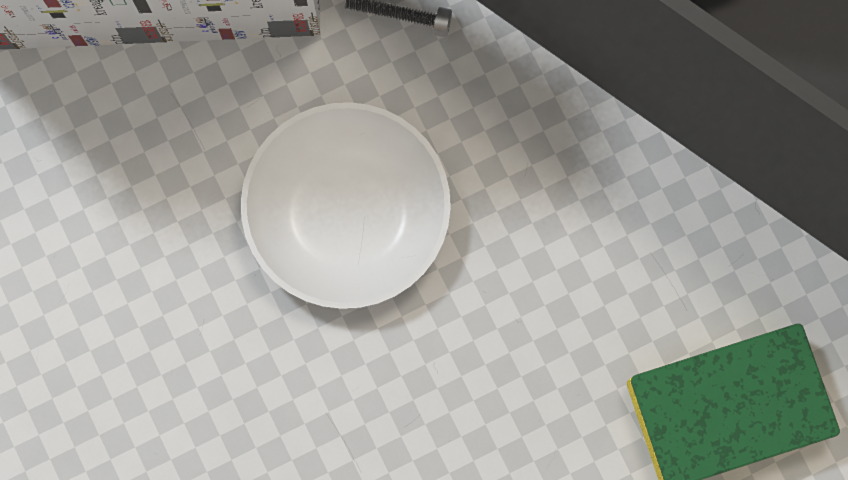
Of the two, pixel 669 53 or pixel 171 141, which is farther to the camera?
pixel 171 141

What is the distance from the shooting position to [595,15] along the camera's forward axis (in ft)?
2.684

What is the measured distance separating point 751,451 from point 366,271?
213mm

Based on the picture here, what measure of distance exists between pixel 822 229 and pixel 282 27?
0.966 ft

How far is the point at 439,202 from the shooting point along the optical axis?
886 mm

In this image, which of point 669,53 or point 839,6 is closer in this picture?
point 669,53

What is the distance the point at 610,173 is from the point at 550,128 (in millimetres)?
39

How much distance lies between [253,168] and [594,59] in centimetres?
18.1

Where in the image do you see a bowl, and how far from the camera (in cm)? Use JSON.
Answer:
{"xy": [345, 205], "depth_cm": 90.0}

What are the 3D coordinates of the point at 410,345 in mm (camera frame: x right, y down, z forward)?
(-7, 54, 892)

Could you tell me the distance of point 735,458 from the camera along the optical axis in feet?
2.813

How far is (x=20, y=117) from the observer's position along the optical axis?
91.1 centimetres

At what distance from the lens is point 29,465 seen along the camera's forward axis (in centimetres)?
88.1

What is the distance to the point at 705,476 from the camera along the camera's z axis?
85.6 cm

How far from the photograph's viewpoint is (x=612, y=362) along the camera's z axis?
2.922ft

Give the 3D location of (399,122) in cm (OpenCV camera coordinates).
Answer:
(-1.2, -6.0, 88.8)

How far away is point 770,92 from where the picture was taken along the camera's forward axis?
75.7cm
